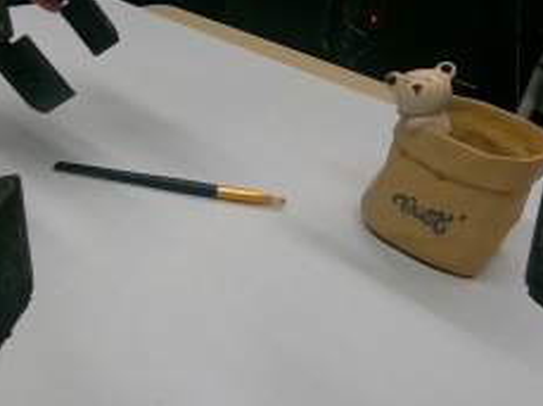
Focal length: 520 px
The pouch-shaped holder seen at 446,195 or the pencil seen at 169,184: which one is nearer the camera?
pouch-shaped holder
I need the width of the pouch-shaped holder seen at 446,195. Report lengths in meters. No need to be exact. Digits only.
0.07
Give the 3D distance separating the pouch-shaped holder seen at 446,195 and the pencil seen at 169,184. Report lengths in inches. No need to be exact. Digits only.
6
